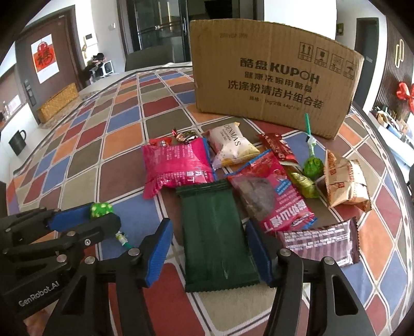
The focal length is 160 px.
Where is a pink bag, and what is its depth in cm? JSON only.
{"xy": [176, 165], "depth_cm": 13.5}
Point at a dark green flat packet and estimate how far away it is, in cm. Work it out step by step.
Position in the image: (213, 238)
Endpoints: (184, 242), (244, 231)
Span in the image = sqrt((244 - 184)**2 + (242 - 231)**2) = 61 px
True span ~ 4.5 cm
Depth = focal length * true span / span in the image = 160 * 4.5 / 61 = 11.8 cm
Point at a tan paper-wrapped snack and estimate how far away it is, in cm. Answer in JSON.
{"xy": [344, 183], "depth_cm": 10.6}
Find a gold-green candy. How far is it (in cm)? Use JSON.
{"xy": [304, 183], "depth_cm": 12.6}
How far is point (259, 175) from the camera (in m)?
0.137
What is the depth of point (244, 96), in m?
0.196
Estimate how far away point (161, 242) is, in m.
0.090
